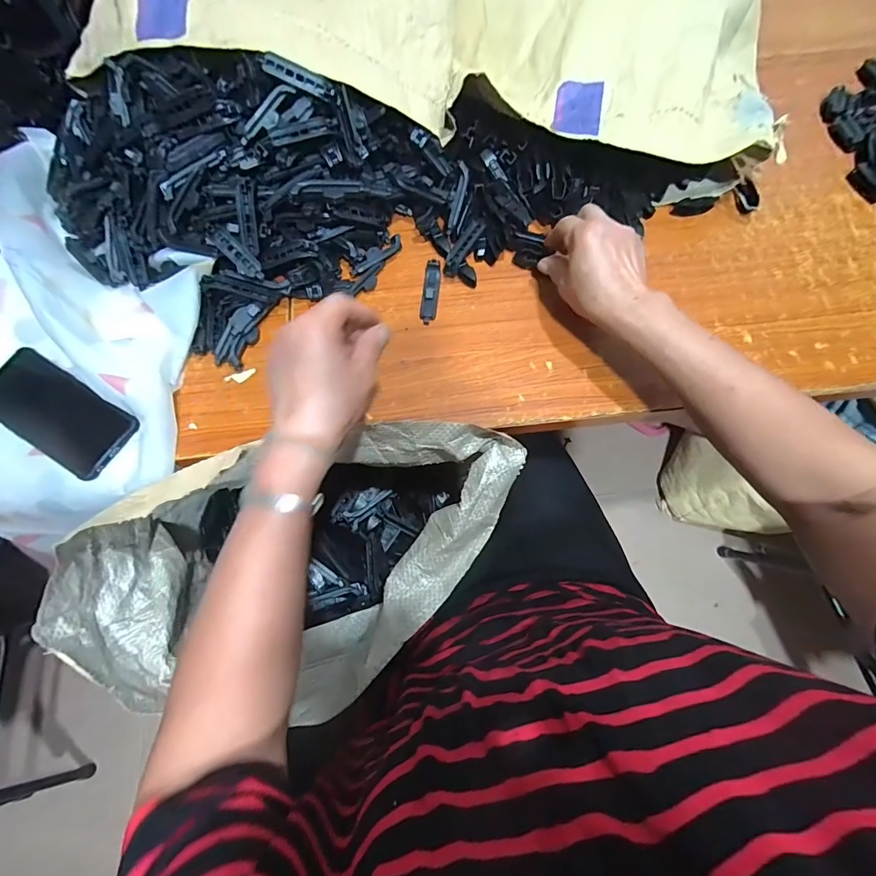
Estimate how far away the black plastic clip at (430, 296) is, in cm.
46.3
